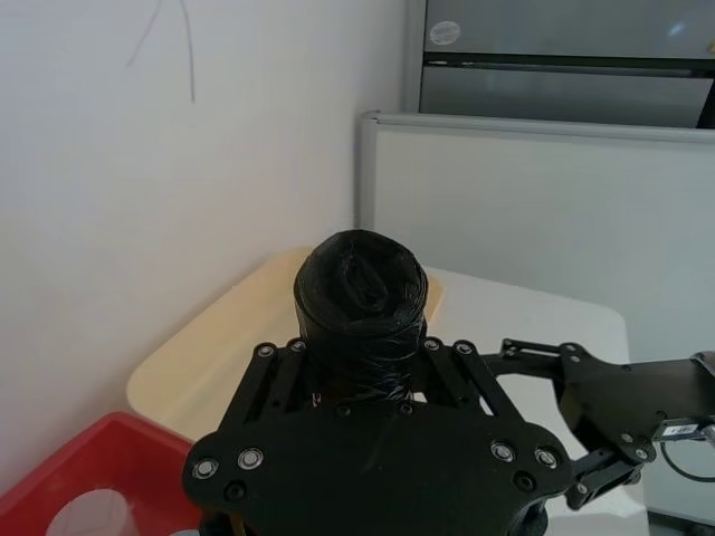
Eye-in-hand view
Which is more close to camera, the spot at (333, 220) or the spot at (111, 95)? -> the spot at (111, 95)
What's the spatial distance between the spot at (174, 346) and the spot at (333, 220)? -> 18.8 inches
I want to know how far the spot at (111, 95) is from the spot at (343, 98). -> 21.0 inches
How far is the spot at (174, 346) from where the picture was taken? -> 19.9 inches
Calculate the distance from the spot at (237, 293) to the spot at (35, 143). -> 12.2 inches
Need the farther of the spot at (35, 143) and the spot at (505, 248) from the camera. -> the spot at (505, 248)
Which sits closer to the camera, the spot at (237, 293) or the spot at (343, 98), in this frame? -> the spot at (237, 293)
